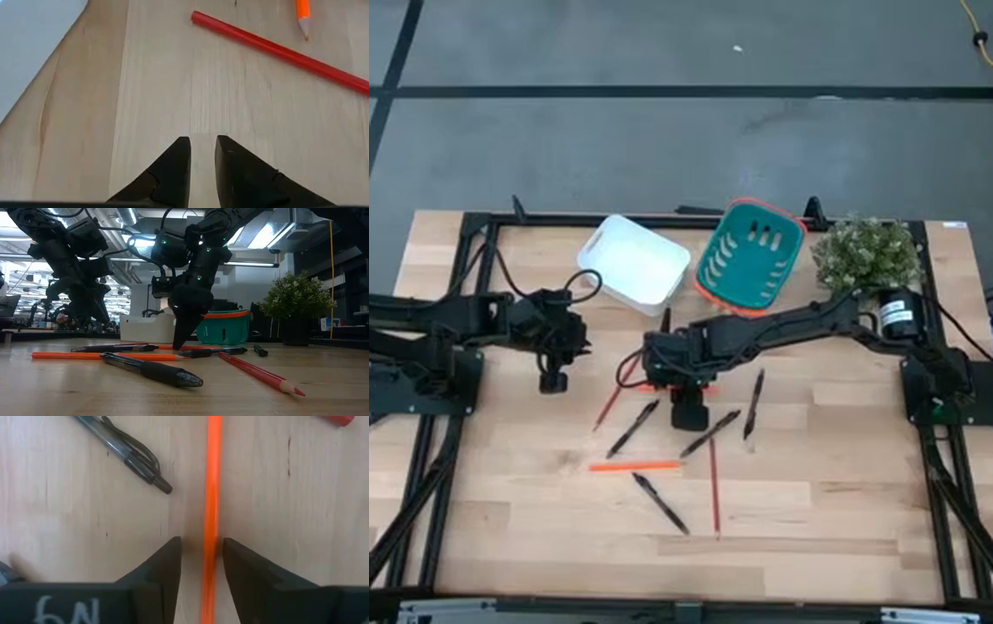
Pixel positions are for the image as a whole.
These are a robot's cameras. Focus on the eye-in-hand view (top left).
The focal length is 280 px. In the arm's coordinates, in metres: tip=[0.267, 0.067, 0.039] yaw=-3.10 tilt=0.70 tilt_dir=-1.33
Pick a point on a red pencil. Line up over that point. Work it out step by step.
Red pencil: pixel (313, 67)
Going straight down, the gripper lands at: (212, 164)
Offset right in the image ~ 0.060 m
Offset up in the image ~ 0.053 m
Image right, in the arm's axes = (cos(yaw), sin(yaw)) = (cos(-3.10), sin(-3.10)) = (-0.999, -0.042)
Image up, in the arm's axes = (-sin(yaw), cos(yaw)) = (0.042, -0.999)
Move = offset right * image right + offset up * image up = 0.060 * (-0.999, -0.042) + 0.053 * (0.042, -0.999) = (-0.058, -0.055) m
Goal = tip + move = (0.267, 0.067) + (-0.058, -0.055) = (0.209, 0.012) m
Length of the move = sqrt((-0.058)**2 + (-0.055)**2) = 0.080 m
Lined up already (within 0.02 m)? 0.080 >= 0.02, so no
